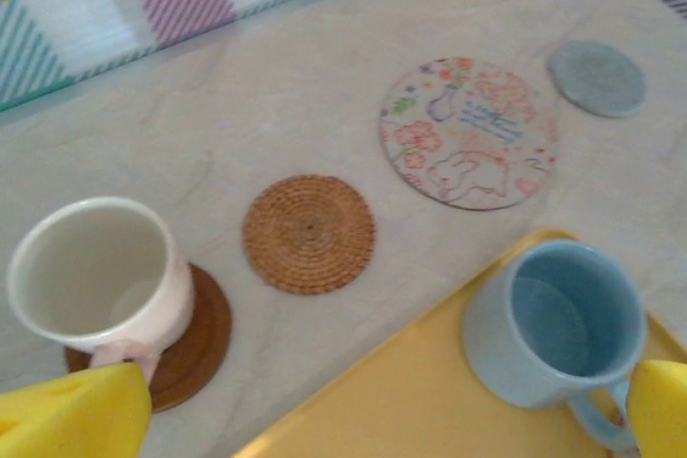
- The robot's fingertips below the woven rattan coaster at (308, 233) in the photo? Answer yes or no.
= yes
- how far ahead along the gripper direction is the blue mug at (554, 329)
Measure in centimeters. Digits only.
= 22.2
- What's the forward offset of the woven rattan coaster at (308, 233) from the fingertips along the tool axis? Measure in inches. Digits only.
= 10.8
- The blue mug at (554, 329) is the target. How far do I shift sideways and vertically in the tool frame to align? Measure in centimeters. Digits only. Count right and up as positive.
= [13.2, -17.3]
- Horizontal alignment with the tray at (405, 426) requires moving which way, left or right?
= right
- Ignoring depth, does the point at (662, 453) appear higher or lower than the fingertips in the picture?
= lower
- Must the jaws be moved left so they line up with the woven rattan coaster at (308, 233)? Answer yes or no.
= yes
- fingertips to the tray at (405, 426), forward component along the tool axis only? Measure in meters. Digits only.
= 0.162
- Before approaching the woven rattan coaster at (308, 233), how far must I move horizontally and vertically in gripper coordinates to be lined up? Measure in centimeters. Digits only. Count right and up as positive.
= [-6.1, -11.8]
